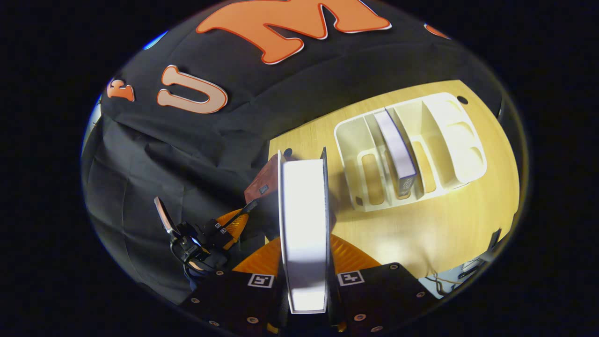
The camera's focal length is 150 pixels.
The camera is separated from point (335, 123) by 61 cm.
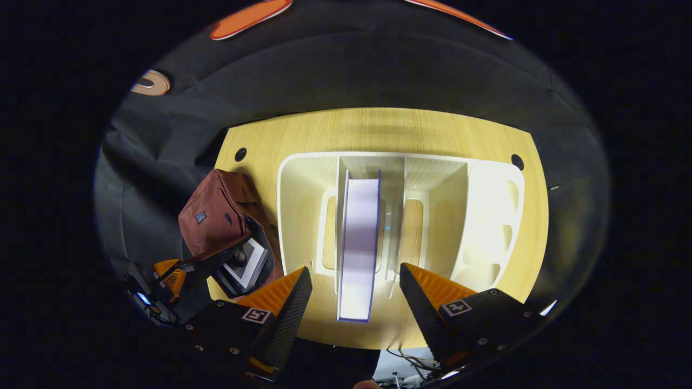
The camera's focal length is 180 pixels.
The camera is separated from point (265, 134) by 48 cm.
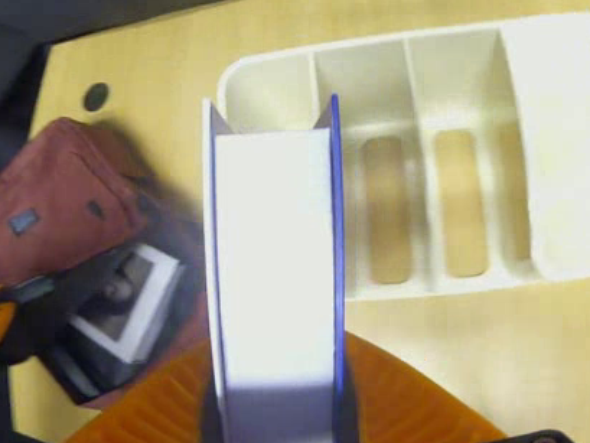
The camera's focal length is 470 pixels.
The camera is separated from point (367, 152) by 52 cm.
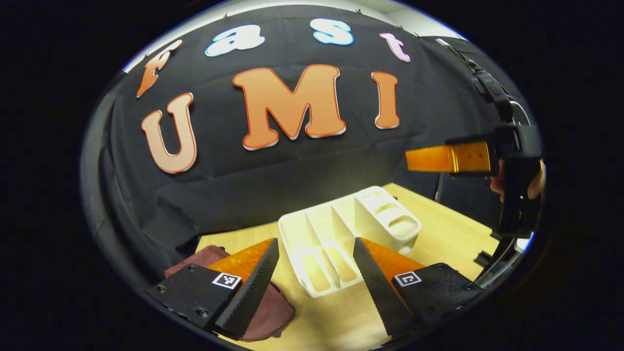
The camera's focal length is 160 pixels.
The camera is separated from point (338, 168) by 64 cm.
